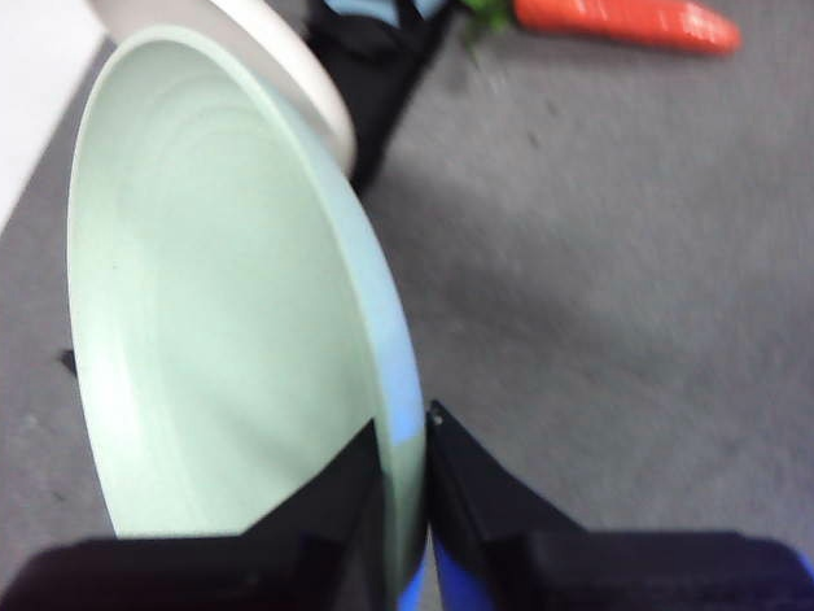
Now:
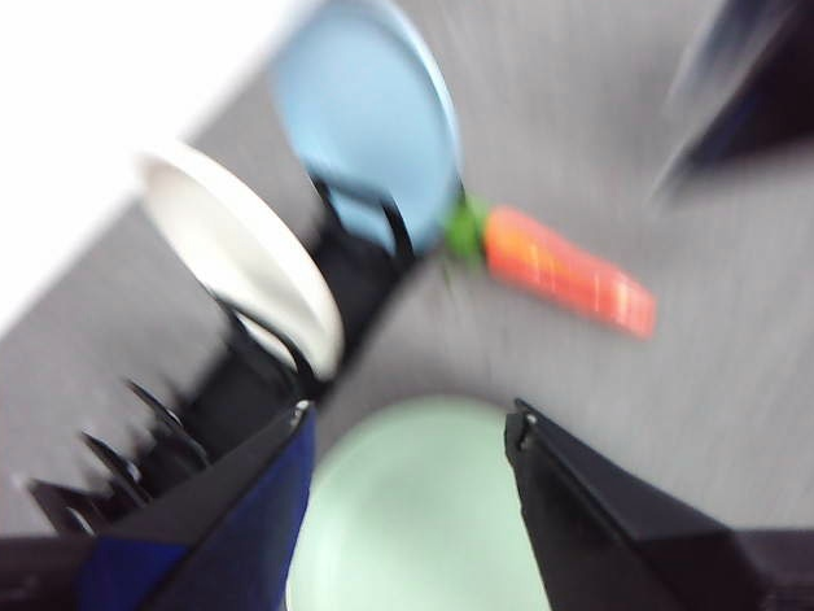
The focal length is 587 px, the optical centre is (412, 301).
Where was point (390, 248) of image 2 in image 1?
[392, 18]
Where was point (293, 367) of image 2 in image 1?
hidden
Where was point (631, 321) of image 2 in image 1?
[711, 31]
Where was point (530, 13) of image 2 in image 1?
out of view
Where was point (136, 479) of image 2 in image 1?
hidden
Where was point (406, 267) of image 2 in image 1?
[416, 40]
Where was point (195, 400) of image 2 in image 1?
hidden
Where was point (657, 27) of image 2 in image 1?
out of view
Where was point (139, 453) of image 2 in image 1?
hidden
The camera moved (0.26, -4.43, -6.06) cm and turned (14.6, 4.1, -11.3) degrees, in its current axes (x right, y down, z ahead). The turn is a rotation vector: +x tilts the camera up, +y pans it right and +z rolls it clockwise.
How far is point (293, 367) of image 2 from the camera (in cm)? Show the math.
Same point in image 1: hidden, so can't triangulate
Estimated depth ~ 50.2 cm
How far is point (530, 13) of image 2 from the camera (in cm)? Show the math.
Same point in image 1: out of view, so can't triangulate
Estimated depth ~ 66.7 cm
